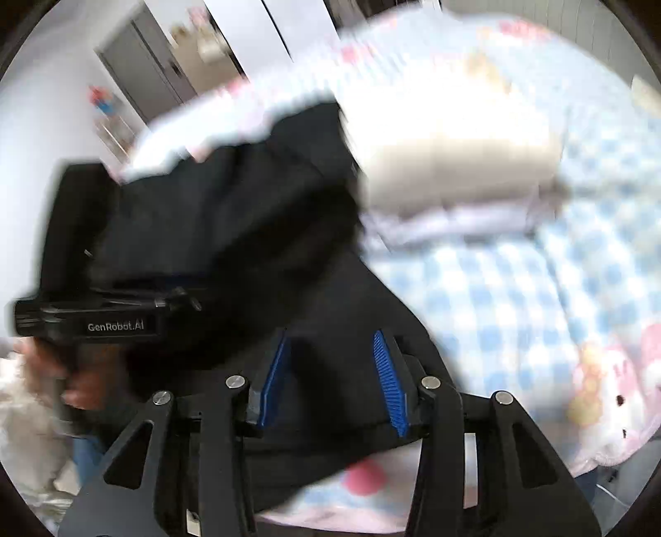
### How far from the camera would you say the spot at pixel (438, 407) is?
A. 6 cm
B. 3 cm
A.

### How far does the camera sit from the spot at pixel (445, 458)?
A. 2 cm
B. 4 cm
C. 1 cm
B.

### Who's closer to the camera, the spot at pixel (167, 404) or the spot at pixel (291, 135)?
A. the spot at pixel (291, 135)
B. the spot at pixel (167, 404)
B.

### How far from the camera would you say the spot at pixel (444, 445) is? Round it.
5 cm

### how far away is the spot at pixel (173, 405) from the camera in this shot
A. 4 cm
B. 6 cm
B.

